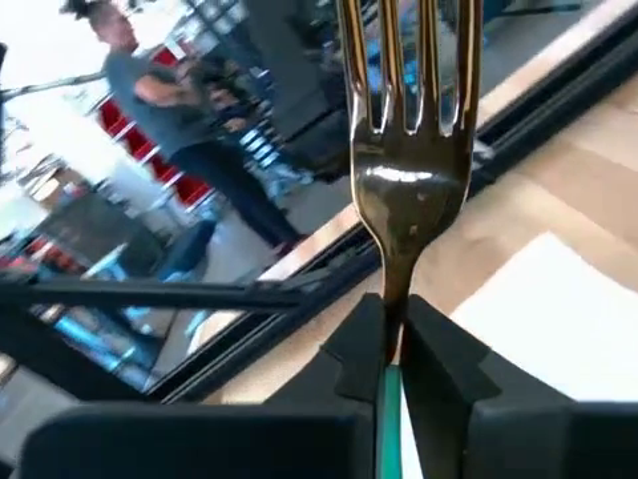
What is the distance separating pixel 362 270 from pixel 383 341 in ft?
1.105

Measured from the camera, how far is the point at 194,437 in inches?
1.36

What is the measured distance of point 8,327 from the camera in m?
0.417

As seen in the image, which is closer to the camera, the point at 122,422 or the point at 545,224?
the point at 122,422

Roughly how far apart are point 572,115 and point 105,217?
9.471ft

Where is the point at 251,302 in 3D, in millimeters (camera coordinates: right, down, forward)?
(-63, 61, 421)

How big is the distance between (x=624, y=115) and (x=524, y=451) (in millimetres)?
357

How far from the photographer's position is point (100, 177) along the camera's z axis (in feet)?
9.951

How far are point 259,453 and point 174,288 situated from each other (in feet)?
1.340

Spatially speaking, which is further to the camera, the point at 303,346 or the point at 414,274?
the point at 303,346

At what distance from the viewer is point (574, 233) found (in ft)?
0.859

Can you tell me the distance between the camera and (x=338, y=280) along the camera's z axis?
0.414 metres

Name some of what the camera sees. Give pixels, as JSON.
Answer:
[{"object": "fork", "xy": [399, 160]}]

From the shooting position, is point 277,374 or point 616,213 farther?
point 277,374

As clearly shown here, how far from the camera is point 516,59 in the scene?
256.9 centimetres

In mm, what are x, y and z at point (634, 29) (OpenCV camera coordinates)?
(274, -182, 351)

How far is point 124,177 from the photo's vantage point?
9.800 ft

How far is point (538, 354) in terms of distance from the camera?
20.6cm
